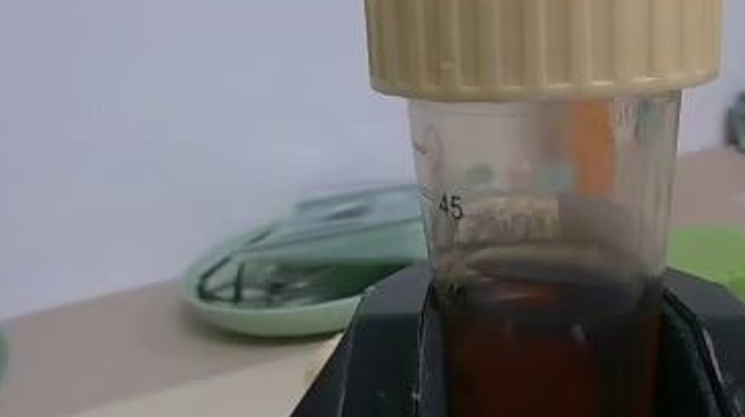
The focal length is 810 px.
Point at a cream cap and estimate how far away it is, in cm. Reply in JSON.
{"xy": [574, 21], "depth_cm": 6.6}
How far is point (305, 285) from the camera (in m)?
0.482
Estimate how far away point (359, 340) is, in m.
0.075
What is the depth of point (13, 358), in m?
0.485
